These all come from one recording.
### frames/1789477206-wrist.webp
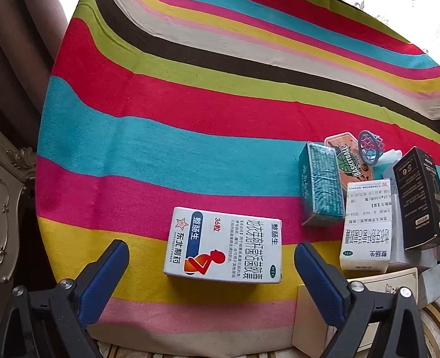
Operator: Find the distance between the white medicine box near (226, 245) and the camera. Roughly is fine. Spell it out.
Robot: one hundred eight millimetres
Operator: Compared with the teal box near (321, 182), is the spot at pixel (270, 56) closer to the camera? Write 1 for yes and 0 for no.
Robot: 0
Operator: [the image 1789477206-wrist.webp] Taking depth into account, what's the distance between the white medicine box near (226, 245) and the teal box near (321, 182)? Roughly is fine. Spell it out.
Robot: ninety-three millimetres
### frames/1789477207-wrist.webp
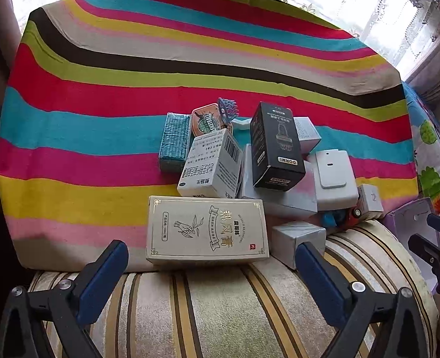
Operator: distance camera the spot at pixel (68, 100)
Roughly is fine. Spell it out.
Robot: two hundred thirteen millimetres
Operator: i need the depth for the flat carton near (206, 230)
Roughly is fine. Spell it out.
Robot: one hundred fifty millimetres
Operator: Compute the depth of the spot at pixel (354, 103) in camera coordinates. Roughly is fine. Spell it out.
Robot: four hundred twenty-six millimetres
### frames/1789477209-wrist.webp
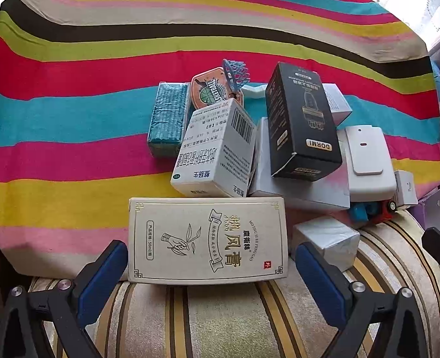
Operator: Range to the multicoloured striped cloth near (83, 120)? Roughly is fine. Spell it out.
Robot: one hundred seventy-five millimetres
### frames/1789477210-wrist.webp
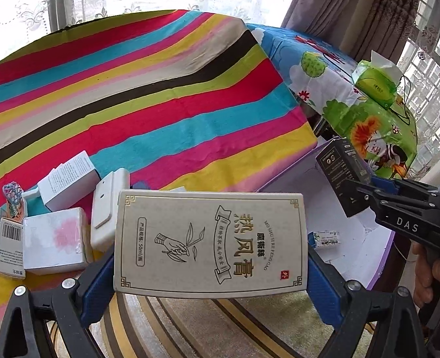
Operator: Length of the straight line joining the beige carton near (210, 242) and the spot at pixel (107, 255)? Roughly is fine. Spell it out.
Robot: fifty-three millimetres
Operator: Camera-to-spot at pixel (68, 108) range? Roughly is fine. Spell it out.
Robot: three hundred seventeen millimetres
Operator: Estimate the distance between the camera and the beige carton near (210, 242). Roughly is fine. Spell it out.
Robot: eighty-six millimetres
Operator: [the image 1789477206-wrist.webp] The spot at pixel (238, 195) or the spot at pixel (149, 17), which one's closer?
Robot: the spot at pixel (238, 195)
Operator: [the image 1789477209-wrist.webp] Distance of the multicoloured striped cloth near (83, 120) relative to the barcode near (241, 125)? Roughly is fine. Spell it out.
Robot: one hundred sixty-six millimetres
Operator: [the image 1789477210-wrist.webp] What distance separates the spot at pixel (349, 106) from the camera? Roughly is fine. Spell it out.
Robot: four hundred thirty-nine millimetres
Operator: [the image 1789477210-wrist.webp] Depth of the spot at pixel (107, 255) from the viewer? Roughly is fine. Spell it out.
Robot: eighty-four millimetres
